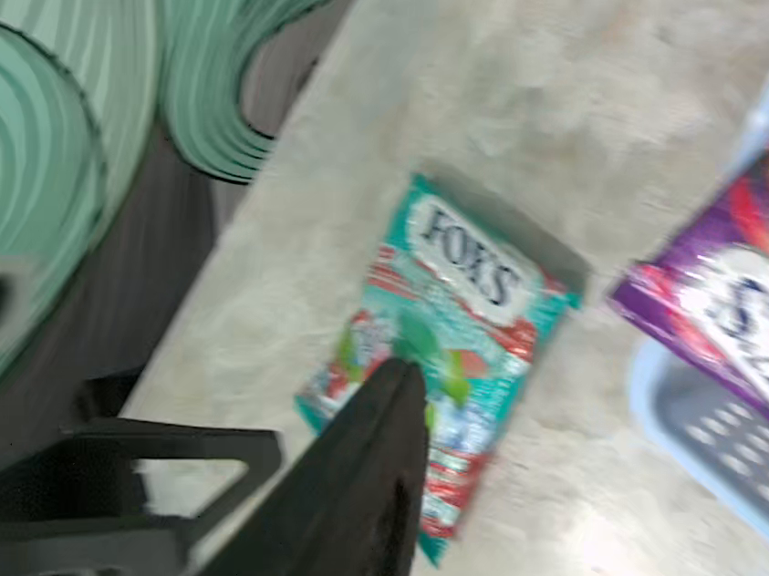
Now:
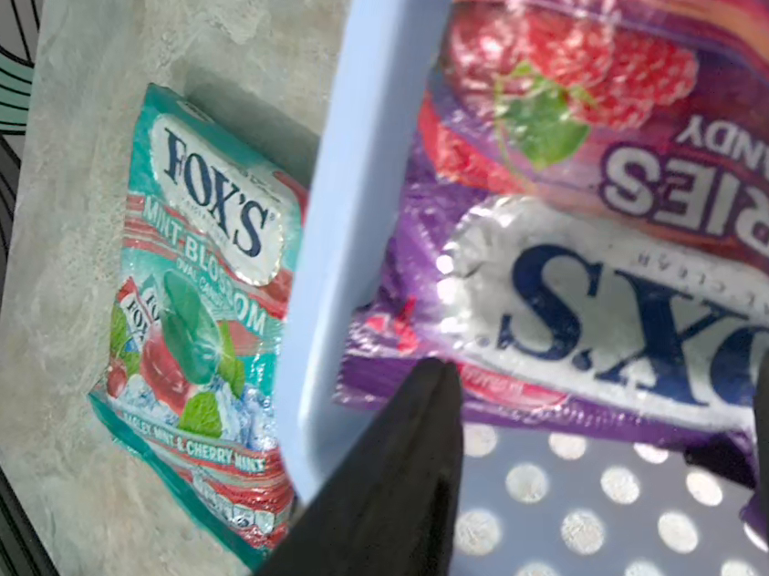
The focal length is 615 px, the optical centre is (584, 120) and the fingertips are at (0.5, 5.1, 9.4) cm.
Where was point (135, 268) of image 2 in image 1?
[371, 301]
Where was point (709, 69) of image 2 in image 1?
out of view
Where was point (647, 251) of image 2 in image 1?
out of view
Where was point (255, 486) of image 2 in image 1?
[451, 481]
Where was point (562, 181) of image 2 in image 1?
out of view
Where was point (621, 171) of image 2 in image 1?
out of view
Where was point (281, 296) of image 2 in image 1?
[516, 337]
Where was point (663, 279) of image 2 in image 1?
out of view
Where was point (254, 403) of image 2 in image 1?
[473, 414]
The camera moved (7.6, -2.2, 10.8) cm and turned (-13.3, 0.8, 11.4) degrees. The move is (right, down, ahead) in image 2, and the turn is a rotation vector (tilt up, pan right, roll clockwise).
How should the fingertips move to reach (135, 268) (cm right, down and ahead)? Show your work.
Same point in image 1: (371, 301)
Lens distortion: small
With the camera's turn undone = (371, 301) rotated by (13.3, -0.8, -11.4) degrees = (396, 192)
Shift in x = 396 - 135 = 261 px
Pixels from centre = 396 - 584 = -188 px
Depth = (focal length * move right - pixels from centre * move ahead) / shift = (615 * 7.6 - (-188) * 10.8) / 261 = (4674 - (-2030.4)) / 261 = 6704.4 / 261 = 25.7 cm
Right of the camera: about -18.8 cm
Down from the camera: about 5.8 cm
From the fingertips = (right, down, depth) - fingertips = (-18.8, 5.8, 25.7) - (0.5, 5.1, 9.4) = (-19.3, 0.7, 16.3) cm
Would closing now pinch that exact spot? no
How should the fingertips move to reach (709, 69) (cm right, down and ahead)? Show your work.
Same point in image 1: out of view, so can't triangulate
Depth: about 7.9 cm
Right of the camera = (x - centre x) * depth / focal length = (709 - 584) * 7.9 / 615 = 1.6 cm
Down from the camera = (y - centre y) * depth / focal length = (69 - 120) * 7.9 / 615 = -0.7 cm
From the fingertips = (right, down, depth) - fingertips = (1.6, -0.7, 7.9) - (0.5, 5.1, 9.4) = (1.1, -5.8, -1.5) cm
Would closing now pinch that exact spot? no
